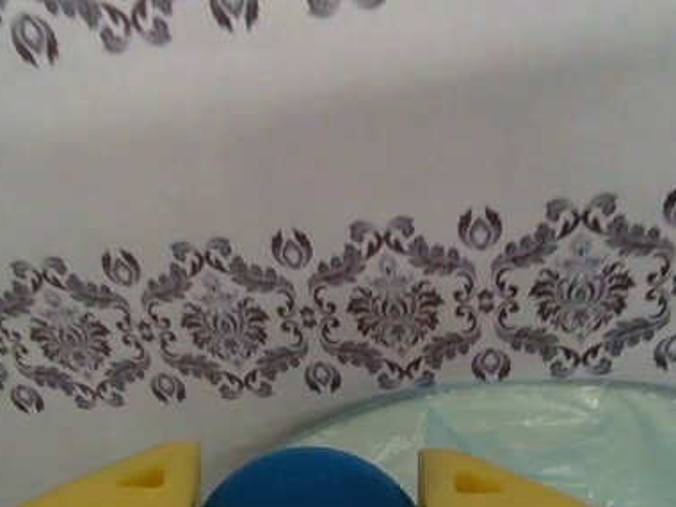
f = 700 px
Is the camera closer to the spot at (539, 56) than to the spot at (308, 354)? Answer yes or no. Yes
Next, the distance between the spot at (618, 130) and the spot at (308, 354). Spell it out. Thirteen centimetres
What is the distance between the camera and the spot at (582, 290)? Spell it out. Twenty-three centimetres
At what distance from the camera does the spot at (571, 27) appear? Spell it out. Eighteen centimetres
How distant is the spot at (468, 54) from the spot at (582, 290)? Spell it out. Nine centimetres
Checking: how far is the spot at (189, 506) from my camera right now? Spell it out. Eight centimetres
